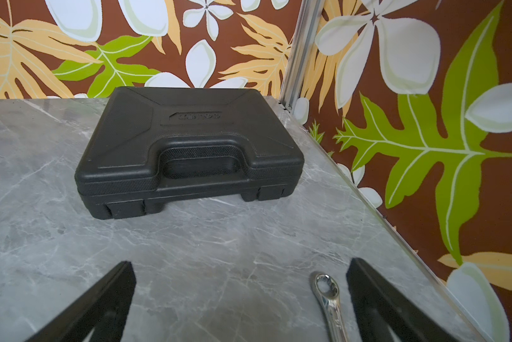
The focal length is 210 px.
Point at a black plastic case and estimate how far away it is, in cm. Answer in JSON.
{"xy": [181, 143], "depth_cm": 23.6}
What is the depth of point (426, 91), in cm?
26.3
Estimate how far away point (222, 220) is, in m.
0.242
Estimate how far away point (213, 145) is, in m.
0.244
